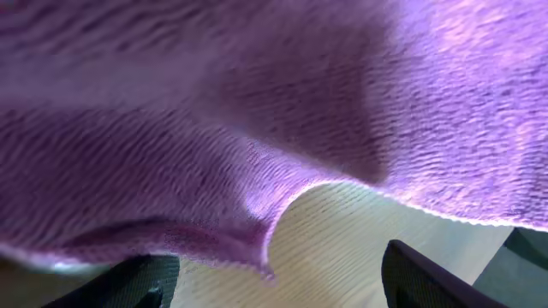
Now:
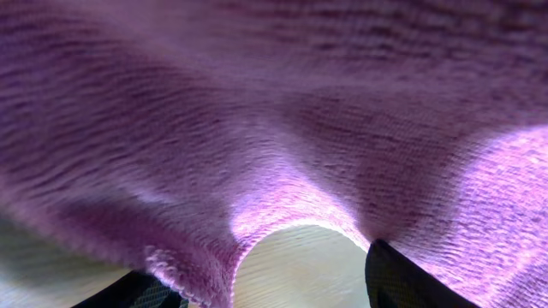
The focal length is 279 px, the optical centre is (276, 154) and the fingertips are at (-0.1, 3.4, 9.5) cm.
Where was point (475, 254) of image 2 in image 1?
[458, 153]
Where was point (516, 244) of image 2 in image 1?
[499, 126]
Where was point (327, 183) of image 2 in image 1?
[283, 145]
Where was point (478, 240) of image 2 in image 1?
[453, 139]
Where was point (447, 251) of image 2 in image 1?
[428, 162]
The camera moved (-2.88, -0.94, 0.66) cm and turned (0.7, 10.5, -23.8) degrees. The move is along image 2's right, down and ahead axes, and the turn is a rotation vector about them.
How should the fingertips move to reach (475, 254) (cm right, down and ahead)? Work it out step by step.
Same point in image 1: (458, 153)
Lens distortion: small
Without the rotation = (458, 153) rotated by (-0.7, -10.5, 23.8) degrees = (380, 213)
Parallax in x = 380 − 475 = -95 px
Pixels from centre = 380 − 276 = 104 px
Depth = (focal length × move right − pixels from centre × move ahead) ÷ parallax = (279 × (-2.88) − 104 × 0.66) ÷ (-95) = (-803.52 − 68.64) ÷ (-95) = -872.16 ÷ (-95) = 9.2 cm
Right of the camera = (x − centre x) × depth ÷ focal length = (475 − 276) × 9.2 ÷ 279 = 6.6 cm
Down from the camera = (y − centre y) × depth ÷ focal length = (254 − 154) × 9.2 ÷ 279 = 3.3 cm
From the fingertips = (right, down, depth) − fingertips = (6.6, 3.3, 9.2) − (-0.1, 3.4, 9.5) = (6.7, -0.1, -0.3) cm
If I closed now, would that point be between the fingertips? no
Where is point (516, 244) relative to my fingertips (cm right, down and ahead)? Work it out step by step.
Same point in image 1: (499, 126)
Lens distortion: small
Without the rotation = (499, 126) rotated by (-0.7, -10.5, 23.8) degrees = (419, 204)
Parallax in x = 419 − 516 = -97 px
Pixels from centre = 419 − 276 = 143 px
Depth = (focal length × move right − pixels from centre × move ahead) ÷ parallax = (279 × (-2.88) − 143 × 0.66) ÷ (-97) = (-803.52 − 94.38) ÷ (-97) = -897.9 ÷ (-97) = 9.3 cm
Right of the camera = (x − centre x) × depth ÷ focal length = (516 − 276) × 9.3 ÷ 279 = 8.0 cm
Down from the camera = (y − centre y) × depth ÷ focal length = (244 − 154) × 9.3 ÷ 279 = 3.0 cm
From the fingertips = (right, down, depth) − fingertips = (8.0, 3.0, 9.3) − (-0.1, 3.4, 9.5) = (8.1, -0.4, -0.2) cm
If I closed now, would that point be between the fingertips? no
